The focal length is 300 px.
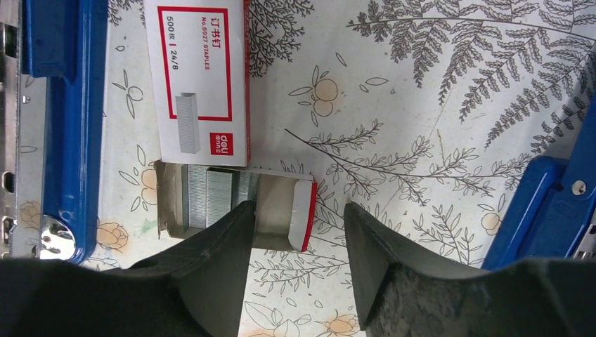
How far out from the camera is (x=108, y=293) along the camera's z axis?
0.139 feet

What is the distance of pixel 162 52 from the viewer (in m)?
0.119

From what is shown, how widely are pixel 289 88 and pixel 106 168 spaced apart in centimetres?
9.9

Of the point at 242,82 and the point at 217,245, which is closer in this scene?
the point at 217,245

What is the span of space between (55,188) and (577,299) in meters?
0.183

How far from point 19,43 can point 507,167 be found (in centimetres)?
20.2

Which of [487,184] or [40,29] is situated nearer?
[40,29]

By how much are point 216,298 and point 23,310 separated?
56 mm

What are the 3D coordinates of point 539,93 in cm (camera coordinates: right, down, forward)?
(10.4, -3.4, 13.1)

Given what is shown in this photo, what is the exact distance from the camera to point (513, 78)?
0.129m

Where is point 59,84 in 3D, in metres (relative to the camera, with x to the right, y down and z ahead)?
(-0.100, -0.036, 0.125)

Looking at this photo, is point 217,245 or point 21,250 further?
point 21,250

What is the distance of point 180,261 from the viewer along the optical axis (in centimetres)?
7.5

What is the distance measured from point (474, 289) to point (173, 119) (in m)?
0.123

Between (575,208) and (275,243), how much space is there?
130mm

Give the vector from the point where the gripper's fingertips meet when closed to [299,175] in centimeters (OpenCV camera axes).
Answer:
(0.0, -1.7, -0.3)

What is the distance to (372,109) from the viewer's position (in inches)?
5.33

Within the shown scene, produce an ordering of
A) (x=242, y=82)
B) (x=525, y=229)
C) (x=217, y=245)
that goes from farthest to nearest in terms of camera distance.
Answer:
(x=525, y=229) > (x=242, y=82) > (x=217, y=245)

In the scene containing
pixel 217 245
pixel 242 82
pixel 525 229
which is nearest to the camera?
pixel 217 245

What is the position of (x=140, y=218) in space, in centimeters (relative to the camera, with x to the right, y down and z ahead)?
(-8.4, 2.4, 15.8)

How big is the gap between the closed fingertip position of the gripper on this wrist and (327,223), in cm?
1.8

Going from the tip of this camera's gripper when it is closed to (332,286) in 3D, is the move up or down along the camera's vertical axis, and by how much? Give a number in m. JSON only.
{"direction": "down", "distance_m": 0.045}

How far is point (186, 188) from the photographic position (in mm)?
147

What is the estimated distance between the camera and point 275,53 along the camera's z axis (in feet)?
0.423

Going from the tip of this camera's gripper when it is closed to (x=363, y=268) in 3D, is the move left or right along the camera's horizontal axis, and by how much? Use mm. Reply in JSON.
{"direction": "right", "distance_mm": 22}

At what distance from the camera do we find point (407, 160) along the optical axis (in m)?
0.143

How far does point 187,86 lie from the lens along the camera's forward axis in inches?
4.84
